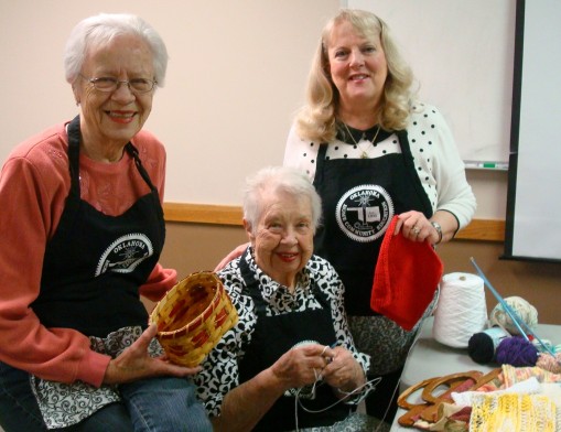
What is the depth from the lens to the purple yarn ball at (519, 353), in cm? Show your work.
Opposite edges: (495, 351), (538, 351)
Physical span across the view ≈ 11.0 cm
Span in the image = 538 − 495 = 43 px
Focal length ≈ 660 px
Depth = focal length × physical span / span in the image = 660 × 11.0 / 43 = 168.8 cm
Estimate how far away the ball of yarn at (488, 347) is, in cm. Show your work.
Opposite edges: (498, 326), (476, 363)
Physical span across the view ≈ 11.3 cm
Span in the image = √((498 − 476)² + (363 − 326)²) = 43 px
Depth = focal length × physical span / span in the image = 660 × 11.3 / 43 = 173.4 cm
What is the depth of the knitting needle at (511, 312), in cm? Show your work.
Opposite edges: (469, 259), (552, 356)
Physical span across the view ≈ 36.0 cm
Span in the image = √((552 − 469)² + (356 − 259)²) = 128 px
Depth = focal length × physical span / span in the image = 660 × 36.0 / 128 = 185.6 cm
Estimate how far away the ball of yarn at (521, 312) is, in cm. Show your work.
Opposite edges: (489, 316), (538, 316)
Physical span across the view ≈ 14.2 cm
Span in the image = 538 − 489 = 49 px
Depth = focal length × physical span / span in the image = 660 × 14.2 / 49 = 191.3 cm
